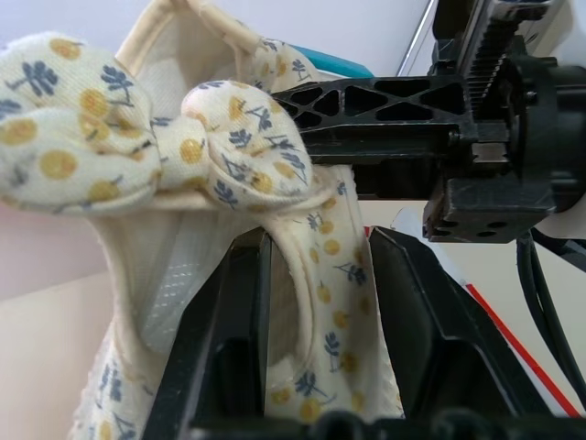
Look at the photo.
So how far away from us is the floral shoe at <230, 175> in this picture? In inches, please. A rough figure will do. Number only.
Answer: 3
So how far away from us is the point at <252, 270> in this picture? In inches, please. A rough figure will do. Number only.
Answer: 3
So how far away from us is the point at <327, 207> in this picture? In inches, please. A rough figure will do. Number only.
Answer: 4
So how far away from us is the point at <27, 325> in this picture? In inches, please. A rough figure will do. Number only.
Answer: 8
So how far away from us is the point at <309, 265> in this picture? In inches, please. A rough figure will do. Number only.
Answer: 4
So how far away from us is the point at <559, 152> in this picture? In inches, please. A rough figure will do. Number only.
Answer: 4
